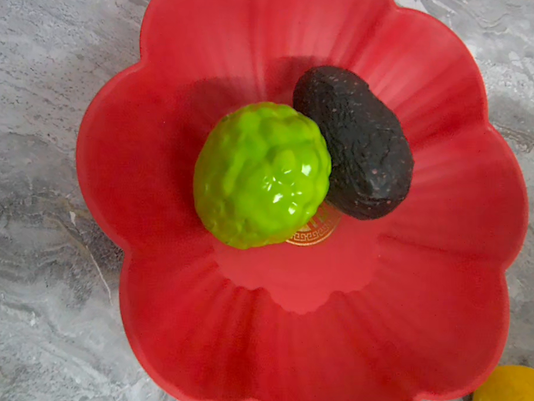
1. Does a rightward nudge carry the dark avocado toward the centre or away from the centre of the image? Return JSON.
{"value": "away from the centre"}
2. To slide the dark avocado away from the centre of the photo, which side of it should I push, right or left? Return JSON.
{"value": "left"}
